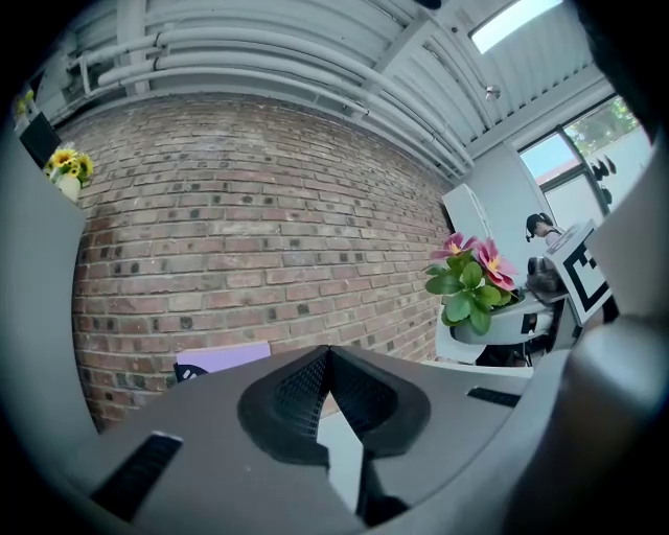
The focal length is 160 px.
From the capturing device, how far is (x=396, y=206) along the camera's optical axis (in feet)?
3.172

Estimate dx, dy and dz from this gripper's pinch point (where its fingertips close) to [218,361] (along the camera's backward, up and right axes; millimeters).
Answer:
(-191, -177, -287)

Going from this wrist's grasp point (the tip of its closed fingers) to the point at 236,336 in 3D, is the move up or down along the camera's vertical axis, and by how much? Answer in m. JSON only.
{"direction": "down", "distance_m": 0.155}

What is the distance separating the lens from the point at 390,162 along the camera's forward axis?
1144 millimetres

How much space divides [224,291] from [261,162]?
560 millimetres

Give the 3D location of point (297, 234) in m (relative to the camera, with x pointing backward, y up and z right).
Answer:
(-0.581, 0.121, -0.137)

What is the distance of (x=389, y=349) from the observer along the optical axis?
2.103ft

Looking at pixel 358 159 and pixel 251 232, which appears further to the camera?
pixel 358 159

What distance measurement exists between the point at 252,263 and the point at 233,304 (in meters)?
0.141

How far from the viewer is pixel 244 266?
1.524ft

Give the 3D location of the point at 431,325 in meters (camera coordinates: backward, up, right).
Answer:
(-0.826, -0.353, 0.582)

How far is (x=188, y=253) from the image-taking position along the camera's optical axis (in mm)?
389

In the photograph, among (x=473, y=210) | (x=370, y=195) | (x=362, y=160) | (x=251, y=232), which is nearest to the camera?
(x=251, y=232)

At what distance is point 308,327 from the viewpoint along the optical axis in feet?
1.678

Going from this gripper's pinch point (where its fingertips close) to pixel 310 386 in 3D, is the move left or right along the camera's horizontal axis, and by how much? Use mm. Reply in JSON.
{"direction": "left", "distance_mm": 21}

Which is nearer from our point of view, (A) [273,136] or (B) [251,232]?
(B) [251,232]

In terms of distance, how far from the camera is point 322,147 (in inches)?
31.31

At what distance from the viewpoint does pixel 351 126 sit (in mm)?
1063

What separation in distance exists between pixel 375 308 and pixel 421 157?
2.084m

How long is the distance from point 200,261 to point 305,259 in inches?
13.85

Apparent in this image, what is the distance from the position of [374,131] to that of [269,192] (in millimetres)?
1398

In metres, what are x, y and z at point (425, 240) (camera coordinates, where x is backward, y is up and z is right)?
(-1.034, 0.186, 0.662)

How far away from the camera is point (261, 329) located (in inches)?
17.38

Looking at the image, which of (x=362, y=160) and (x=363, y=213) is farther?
(x=362, y=160)

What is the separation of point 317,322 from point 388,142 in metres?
1.744

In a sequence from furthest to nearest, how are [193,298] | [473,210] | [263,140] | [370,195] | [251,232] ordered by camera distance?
[473,210] → [370,195] → [263,140] → [251,232] → [193,298]

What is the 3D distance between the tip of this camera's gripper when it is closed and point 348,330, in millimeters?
506
